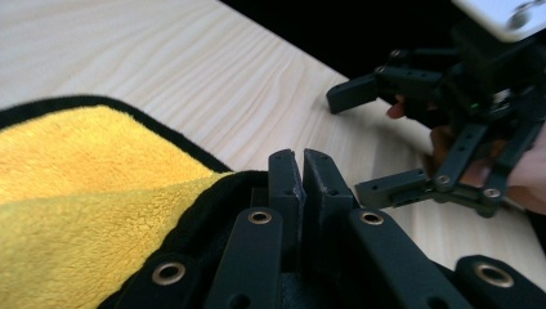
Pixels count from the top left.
proximity winner the surface at (240, 71) vs the surface at (168, 76)	the surface at (168, 76)
distance between the surface at (65, 107) and the surface at (290, 200)	13.1 centimeters
the surface at (406, 219) z distance from camera	19.2 centimeters
relative depth the surface at (65, 37) wrt the surface at (65, 107)	3.7 centimeters
camera depth of the surface at (290, 200)	8.0 centimeters
the surface at (474, 160) distance from viewpoint	17.6 centimeters
the surface at (65, 37)–the surface at (240, 71) distance	12.0 centimeters
